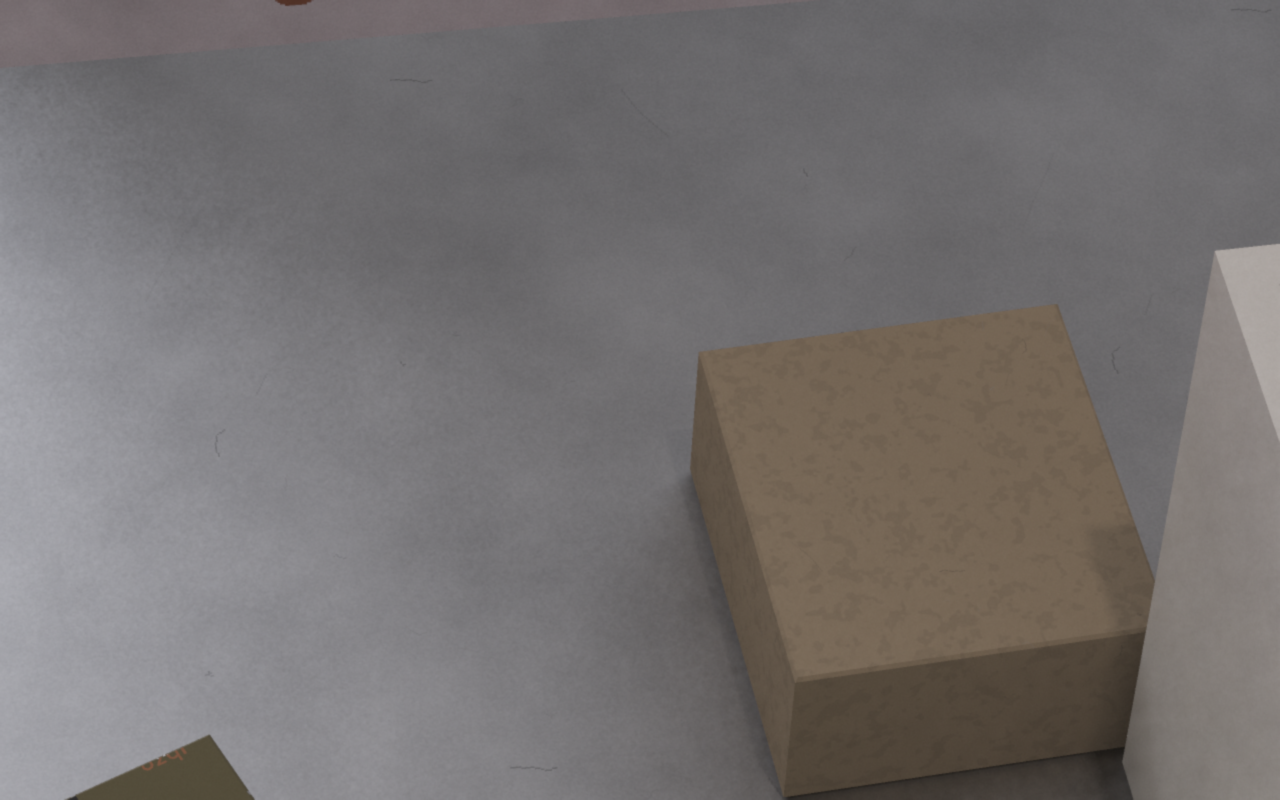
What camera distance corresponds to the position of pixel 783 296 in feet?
4.200

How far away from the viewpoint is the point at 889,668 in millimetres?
1153

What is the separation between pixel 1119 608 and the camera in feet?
3.824

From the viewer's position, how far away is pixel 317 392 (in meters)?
1.254

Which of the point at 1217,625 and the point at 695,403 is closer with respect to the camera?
the point at 1217,625

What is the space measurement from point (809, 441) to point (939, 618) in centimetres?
5.7

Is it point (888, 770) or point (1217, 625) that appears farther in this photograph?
point (888, 770)

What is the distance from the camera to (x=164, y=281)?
127.5 cm

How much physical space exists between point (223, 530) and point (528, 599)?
73 mm

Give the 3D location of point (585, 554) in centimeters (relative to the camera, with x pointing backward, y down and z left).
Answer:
(-122.5, 3.6, 1.3)

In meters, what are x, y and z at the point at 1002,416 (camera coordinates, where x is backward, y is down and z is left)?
(-1.201, 0.004, -0.082)

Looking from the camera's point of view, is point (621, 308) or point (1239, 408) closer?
point (1239, 408)

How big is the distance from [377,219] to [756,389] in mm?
133

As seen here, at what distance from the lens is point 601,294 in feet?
4.194

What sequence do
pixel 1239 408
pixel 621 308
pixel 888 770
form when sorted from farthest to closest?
1. pixel 621 308
2. pixel 888 770
3. pixel 1239 408

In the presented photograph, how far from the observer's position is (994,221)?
1.299 metres

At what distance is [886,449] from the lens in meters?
1.193

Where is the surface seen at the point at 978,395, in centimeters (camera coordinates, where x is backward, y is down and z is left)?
(-120.5, -0.1, -7.7)

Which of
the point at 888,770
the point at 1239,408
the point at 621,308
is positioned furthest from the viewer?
the point at 621,308

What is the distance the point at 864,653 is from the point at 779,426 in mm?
67

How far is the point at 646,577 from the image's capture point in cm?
122.1

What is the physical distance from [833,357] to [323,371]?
0.128 meters
